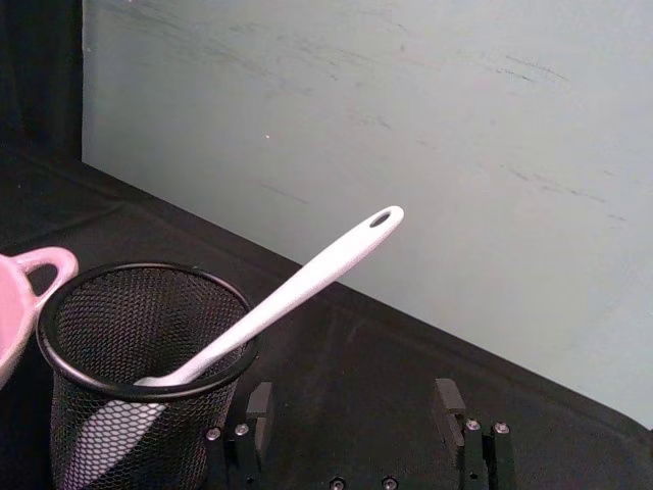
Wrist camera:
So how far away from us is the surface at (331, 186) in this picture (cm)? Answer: 73.6 cm
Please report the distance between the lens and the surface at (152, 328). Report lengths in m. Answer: 0.221 m
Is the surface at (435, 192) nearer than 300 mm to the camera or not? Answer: No
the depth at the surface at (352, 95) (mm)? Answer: 666 mm
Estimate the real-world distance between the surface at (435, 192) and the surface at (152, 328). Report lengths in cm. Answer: 55.8 cm
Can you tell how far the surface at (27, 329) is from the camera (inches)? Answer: 7.5 in
